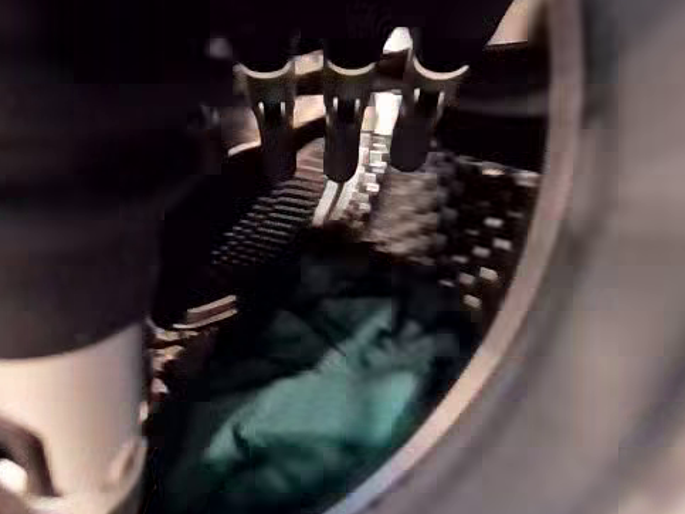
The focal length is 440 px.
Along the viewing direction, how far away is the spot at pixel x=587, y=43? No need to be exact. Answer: Approximately 13 cm.
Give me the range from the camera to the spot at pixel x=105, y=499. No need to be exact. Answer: Its depth is about 10 cm.
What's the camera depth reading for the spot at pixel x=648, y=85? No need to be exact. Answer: That's 13 cm.
